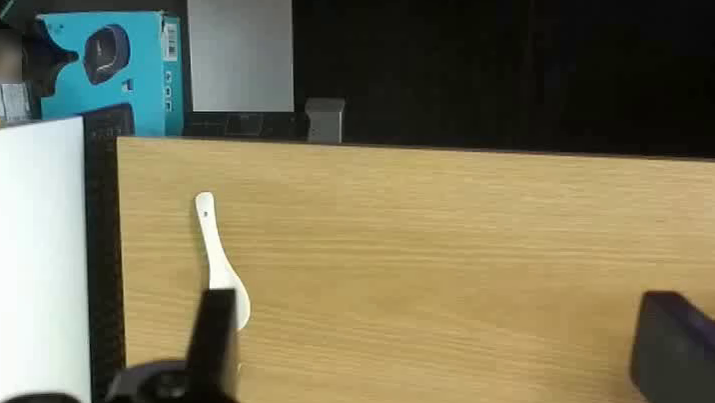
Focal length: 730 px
**Question:** Range to pixel 443,109? Use a full sentence.
**Answer:** Relative to the camera, pixel 443,109 sits at a depth of 1.50 m.

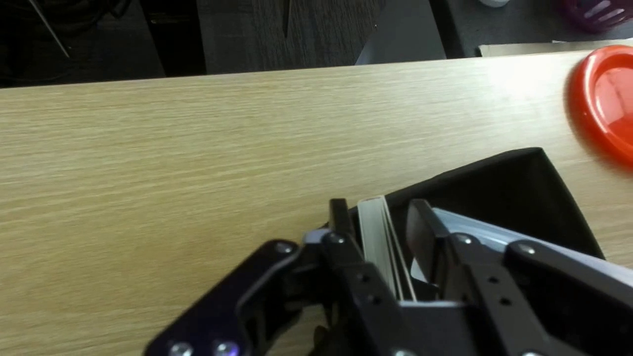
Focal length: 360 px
**Question:** Range to pixel 94,118? Use a full sentence.
**Answer:** Relative to the camera, pixel 94,118 sits at a depth of 0.26 m.

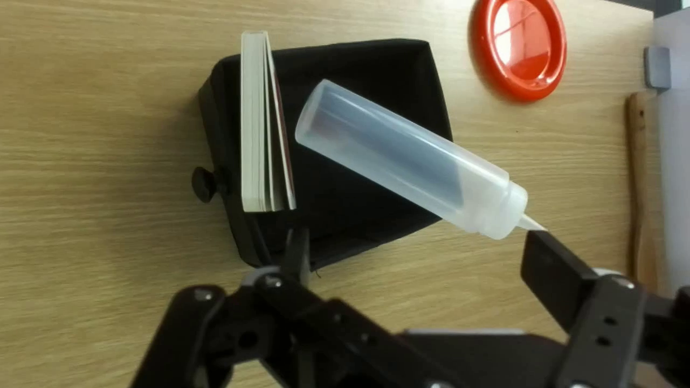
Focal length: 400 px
**Question:** Range to pixel 278,166? Use a full sentence.
**Answer:** Relative to the camera, pixel 278,166 sits at a depth of 0.21 m.

